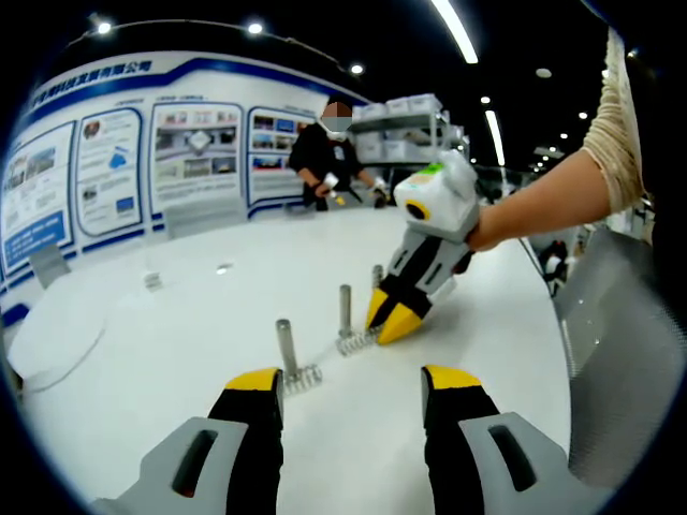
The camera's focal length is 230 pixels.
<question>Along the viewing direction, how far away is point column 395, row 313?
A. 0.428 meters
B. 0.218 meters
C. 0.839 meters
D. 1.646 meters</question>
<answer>B</answer>
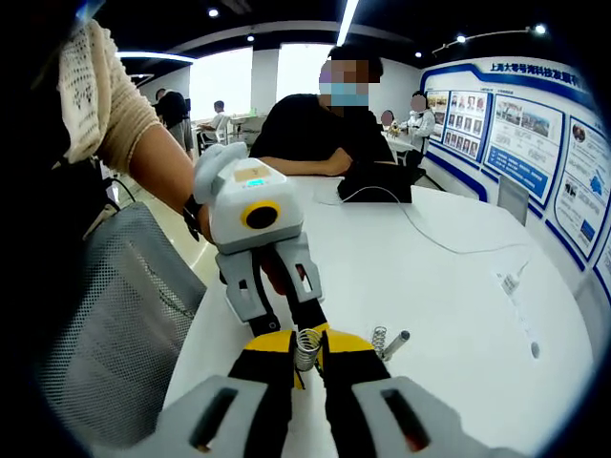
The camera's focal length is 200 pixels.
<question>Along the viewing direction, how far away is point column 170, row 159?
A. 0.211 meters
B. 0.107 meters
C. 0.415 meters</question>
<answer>A</answer>
